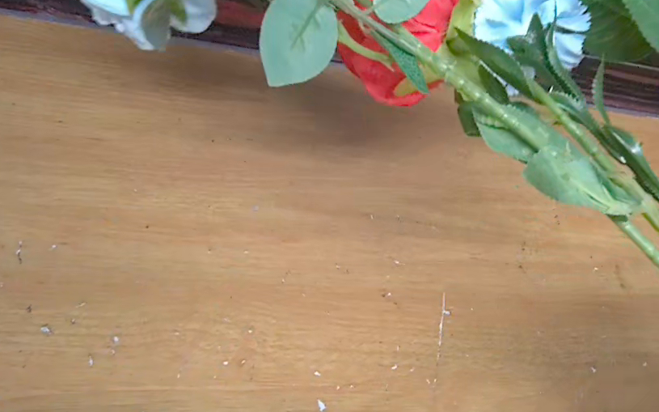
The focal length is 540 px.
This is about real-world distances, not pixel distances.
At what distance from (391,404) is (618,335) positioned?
19.1cm

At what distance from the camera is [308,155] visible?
480 millimetres

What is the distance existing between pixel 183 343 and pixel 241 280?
0.06m

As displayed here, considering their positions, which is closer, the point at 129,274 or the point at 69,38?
the point at 129,274

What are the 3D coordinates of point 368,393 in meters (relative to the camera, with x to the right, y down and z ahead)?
(0.026, 0.111, 0.331)

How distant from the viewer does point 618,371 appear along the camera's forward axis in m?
0.35

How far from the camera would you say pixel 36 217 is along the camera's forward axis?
16.02 inches

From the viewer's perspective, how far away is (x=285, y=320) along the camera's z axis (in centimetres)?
36.4

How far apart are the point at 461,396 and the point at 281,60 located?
0.21 m

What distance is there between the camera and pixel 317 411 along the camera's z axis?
0.32 meters

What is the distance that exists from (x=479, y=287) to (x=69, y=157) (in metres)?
0.31

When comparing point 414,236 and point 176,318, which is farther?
point 414,236

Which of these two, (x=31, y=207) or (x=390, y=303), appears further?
(x=31, y=207)

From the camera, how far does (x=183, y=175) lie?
0.45 metres

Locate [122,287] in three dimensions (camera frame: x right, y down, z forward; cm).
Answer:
(-12.6, 5.1, 37.3)

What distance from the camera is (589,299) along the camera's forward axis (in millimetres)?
399

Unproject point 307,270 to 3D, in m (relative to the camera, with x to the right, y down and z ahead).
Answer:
(-0.012, 0.045, 0.394)

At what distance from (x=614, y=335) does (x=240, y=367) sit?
10.74 inches

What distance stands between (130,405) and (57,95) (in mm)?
273

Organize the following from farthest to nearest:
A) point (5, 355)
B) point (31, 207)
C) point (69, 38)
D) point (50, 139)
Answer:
point (69, 38), point (50, 139), point (31, 207), point (5, 355)

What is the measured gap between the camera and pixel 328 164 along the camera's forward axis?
474 millimetres

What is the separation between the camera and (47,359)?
0.34 meters

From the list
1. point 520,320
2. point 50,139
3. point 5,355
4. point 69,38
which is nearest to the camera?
point 5,355
